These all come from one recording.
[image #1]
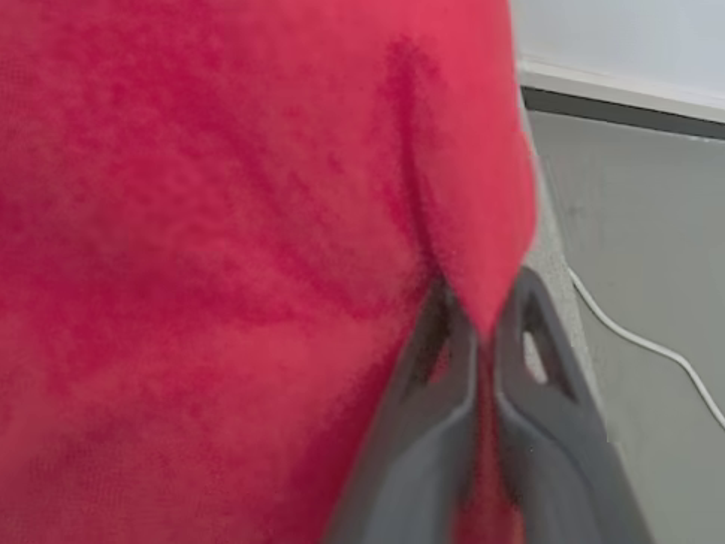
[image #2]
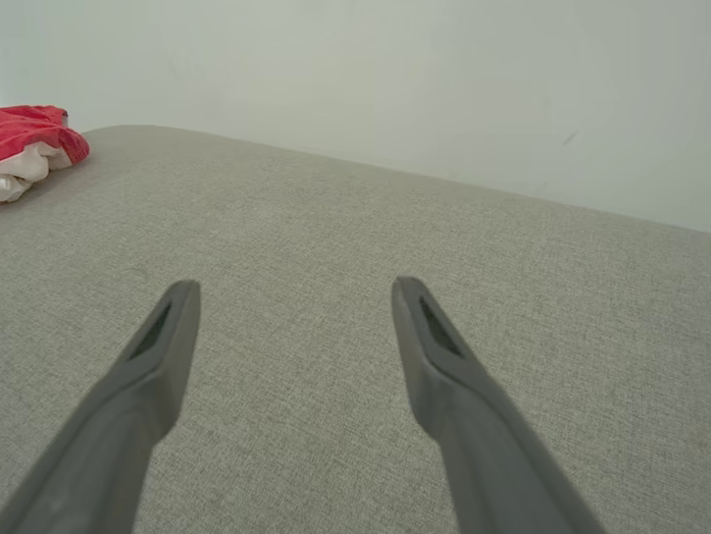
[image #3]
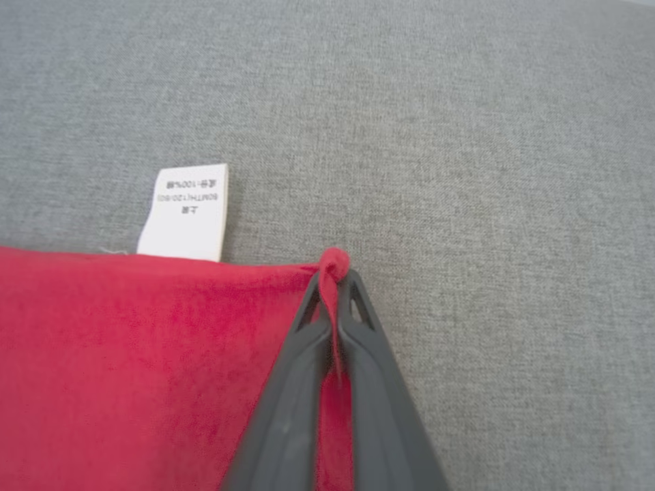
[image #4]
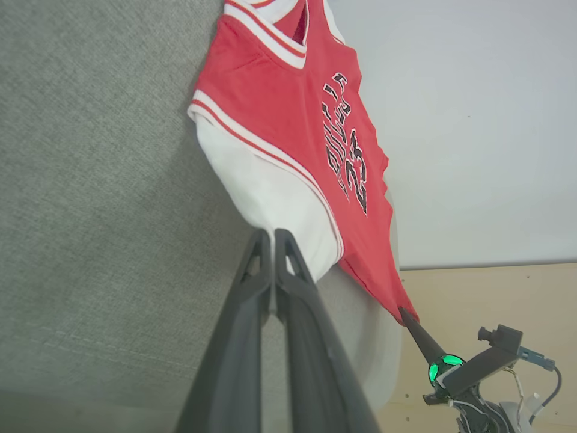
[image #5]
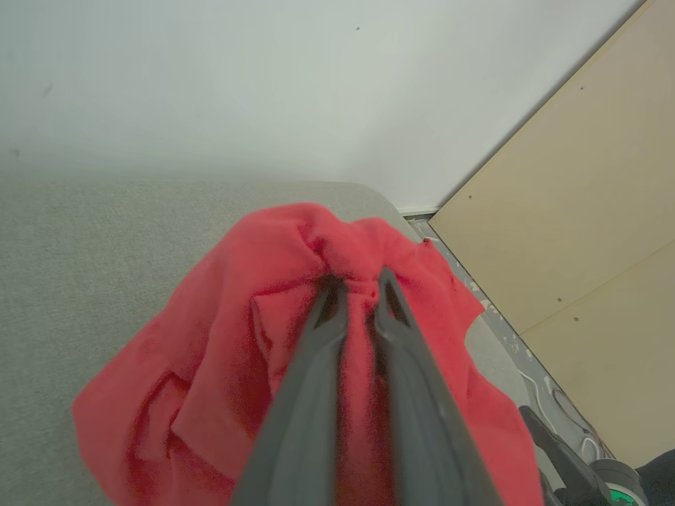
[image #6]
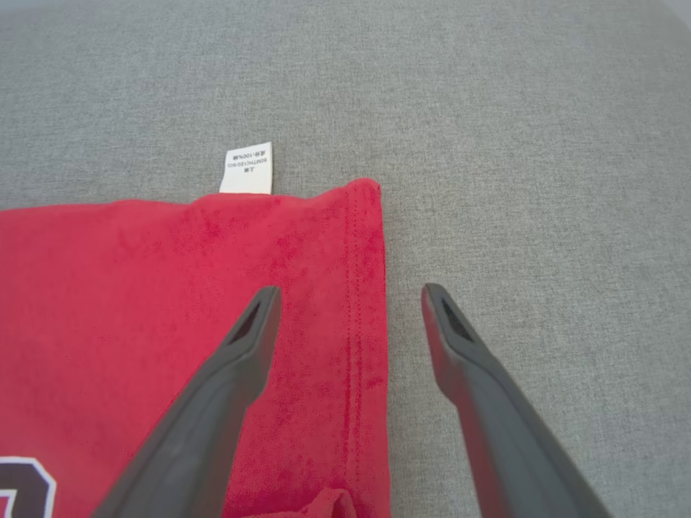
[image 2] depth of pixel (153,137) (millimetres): 536
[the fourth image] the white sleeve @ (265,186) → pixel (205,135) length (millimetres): 44
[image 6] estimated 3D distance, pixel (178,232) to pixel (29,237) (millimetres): 77
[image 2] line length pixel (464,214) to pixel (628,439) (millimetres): 202
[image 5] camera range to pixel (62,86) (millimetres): 390
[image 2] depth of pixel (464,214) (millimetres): 382
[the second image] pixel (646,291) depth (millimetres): 304
